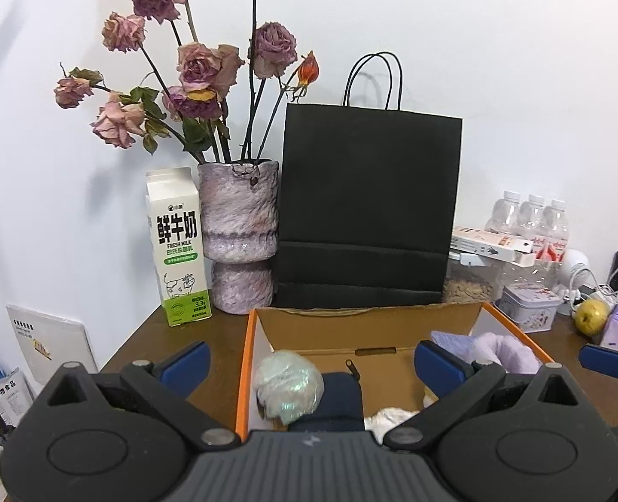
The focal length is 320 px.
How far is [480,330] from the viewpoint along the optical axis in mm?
407

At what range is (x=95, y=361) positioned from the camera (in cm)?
73.1

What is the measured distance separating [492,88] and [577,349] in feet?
1.61

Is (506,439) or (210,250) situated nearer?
(506,439)

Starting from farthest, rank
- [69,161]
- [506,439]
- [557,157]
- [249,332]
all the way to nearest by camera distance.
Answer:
[69,161] → [557,157] → [249,332] → [506,439]

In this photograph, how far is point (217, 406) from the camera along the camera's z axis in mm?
312

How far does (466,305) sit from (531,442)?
407mm

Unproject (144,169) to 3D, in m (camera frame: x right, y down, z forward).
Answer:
(-0.324, -0.163, 0.560)

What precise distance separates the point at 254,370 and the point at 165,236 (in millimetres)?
240

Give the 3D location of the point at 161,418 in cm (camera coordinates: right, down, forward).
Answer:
(-3.6, 4.0, 6.5)

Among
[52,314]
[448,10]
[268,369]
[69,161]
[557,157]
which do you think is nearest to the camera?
[268,369]

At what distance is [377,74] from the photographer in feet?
1.59

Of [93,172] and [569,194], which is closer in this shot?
[569,194]

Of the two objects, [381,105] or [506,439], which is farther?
[381,105]

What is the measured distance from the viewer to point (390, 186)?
433 millimetres

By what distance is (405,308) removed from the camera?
401 mm

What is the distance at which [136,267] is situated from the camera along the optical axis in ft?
2.05

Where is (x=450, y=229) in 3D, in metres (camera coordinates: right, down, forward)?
(0.205, -0.032, 0.435)

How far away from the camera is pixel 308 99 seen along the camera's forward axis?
0.50 metres

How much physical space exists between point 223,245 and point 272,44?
0.933 feet

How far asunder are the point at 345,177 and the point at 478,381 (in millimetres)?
384

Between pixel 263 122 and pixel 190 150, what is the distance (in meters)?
0.15

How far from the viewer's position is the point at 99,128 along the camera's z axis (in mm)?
304
